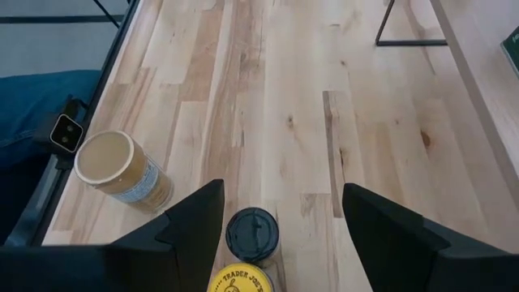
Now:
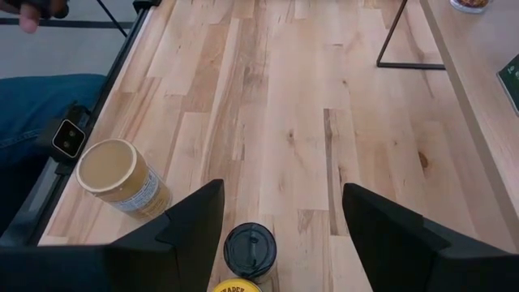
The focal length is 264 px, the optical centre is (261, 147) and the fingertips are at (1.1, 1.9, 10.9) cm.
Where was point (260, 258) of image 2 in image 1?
[263, 242]
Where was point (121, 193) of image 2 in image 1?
[120, 184]
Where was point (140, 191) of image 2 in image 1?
[140, 181]
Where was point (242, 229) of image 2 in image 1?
[245, 214]
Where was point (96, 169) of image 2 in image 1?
[94, 161]
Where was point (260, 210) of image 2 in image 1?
[262, 195]
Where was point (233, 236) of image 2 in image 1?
[235, 221]
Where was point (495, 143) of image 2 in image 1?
[498, 113]
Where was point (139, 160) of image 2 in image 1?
[136, 150]
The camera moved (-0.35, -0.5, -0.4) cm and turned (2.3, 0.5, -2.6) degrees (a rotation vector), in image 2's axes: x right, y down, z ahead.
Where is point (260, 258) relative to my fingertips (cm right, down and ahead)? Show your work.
Match in image 1: (263, 242)
Lens distortion: small
With the camera's turn undone = (263, 242) rotated by (-2.3, -0.5, 2.6) degrees = (256, 254)
Parallax in x = 256 − 260 = -4 px, too small to triangulate
Depth ≈ 21.3 cm
Right of the camera = (x − centre x) × depth ÷ focal length = (260 − 261) × 21.3 ÷ 264 = -0.1 cm
Down from the camera = (y − centre y) × depth ÷ focal length = (258 − 147) × 21.3 ÷ 264 = 9.0 cm
Offset = (right, down, depth) − fingertips = (-0.1, 9.0, 21.3) − (1.1, 1.9, 10.9) = (-1.2, 7.1, 10.4) cm
Between the fingers? no
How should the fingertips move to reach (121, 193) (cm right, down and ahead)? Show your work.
Match in image 1: (120, 184)
Lens distortion: small
With the camera's turn undone = (120, 184) rotated by (-2.3, -0.5, 2.6) degrees = (114, 188)
Parallax in x = 114 − 121 = -7 px, too small to triangulate
Depth ≈ 25.3 cm
Right of the camera = (x − centre x) × depth ÷ focal length = (121 − 261) × 25.3 ÷ 264 = -13.4 cm
Down from the camera = (y − centre y) × depth ÷ focal length = (193 − 147) × 25.3 ÷ 264 = 4.4 cm
Offset = (right, down, depth) − fingertips = (-13.4, 4.4, 25.3) − (1.1, 1.9, 10.9) = (-14.5, 2.5, 14.4) cm
Between the fingers? no
